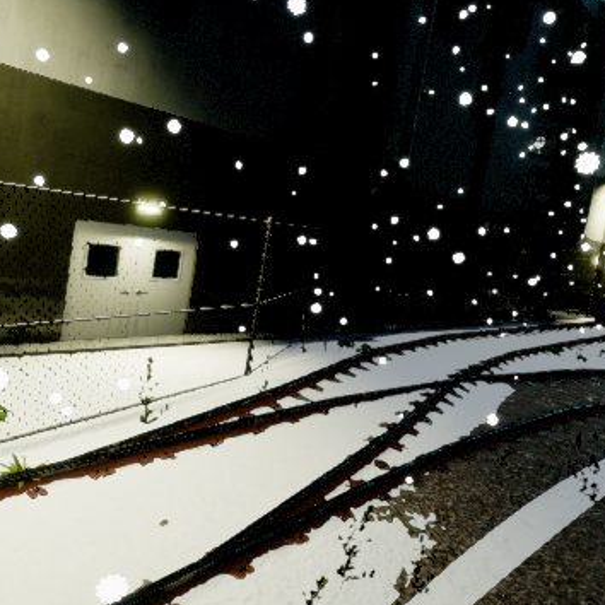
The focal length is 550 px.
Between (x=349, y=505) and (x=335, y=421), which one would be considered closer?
(x=349, y=505)

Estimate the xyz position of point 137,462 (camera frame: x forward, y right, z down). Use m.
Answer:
(6.39, -1.88, 1.80)

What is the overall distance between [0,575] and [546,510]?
628cm

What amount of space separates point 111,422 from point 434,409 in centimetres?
546

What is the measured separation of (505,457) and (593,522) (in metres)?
1.26

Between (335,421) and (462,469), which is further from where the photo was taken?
(335,421)

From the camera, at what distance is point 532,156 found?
25.7 m

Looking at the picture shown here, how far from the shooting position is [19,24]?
916cm

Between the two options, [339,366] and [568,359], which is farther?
[568,359]

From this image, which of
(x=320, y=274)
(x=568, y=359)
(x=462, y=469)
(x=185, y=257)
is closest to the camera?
(x=462, y=469)

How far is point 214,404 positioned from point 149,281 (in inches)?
183

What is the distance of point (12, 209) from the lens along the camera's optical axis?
9794mm

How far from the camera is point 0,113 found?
9.28 metres

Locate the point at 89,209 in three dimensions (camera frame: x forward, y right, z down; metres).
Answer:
(10.82, -4.25, -1.89)

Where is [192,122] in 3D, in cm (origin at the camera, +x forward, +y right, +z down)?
(1205, -248, -409)

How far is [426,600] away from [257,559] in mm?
1587

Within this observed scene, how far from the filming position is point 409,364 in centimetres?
1325

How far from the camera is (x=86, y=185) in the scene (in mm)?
10660

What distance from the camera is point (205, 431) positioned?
282 inches

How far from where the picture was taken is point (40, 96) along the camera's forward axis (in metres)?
9.66

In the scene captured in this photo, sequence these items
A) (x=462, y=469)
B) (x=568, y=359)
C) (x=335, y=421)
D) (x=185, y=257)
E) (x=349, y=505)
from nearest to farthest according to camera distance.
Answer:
(x=349, y=505)
(x=462, y=469)
(x=335, y=421)
(x=185, y=257)
(x=568, y=359)

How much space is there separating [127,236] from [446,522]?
27.8ft

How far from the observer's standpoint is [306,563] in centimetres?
508
